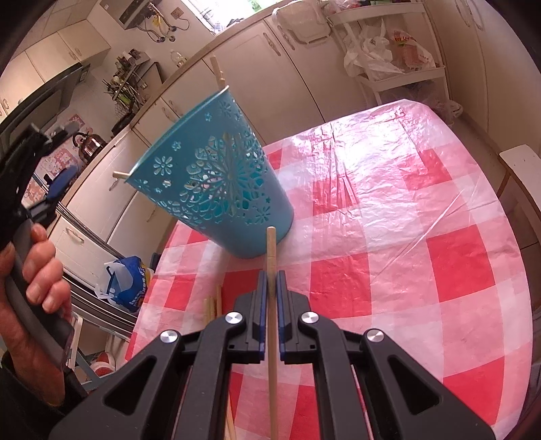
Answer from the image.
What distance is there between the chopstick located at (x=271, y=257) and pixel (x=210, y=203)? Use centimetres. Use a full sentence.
A straight line from the chopstick located at (x=271, y=257) to pixel (x=210, y=203) would be 7.3 centimetres long.
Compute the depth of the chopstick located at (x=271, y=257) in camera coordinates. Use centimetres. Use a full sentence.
The distance between the lens and the chopstick located at (x=271, y=257) is 13.8 centimetres.
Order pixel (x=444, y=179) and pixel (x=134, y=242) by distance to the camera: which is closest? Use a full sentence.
Of the two, pixel (x=444, y=179) and pixel (x=134, y=242), the one nearest the camera is pixel (x=444, y=179).
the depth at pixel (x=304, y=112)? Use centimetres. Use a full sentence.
The picture puts pixel (x=304, y=112) at a depth of 96.4 centimetres.
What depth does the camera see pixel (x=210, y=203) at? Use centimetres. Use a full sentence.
The picture puts pixel (x=210, y=203) at a depth of 17.0 centimetres.
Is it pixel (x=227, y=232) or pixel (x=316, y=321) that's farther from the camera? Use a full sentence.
Measured from the camera, the farther of pixel (x=227, y=232) and pixel (x=316, y=321) is pixel (x=227, y=232).
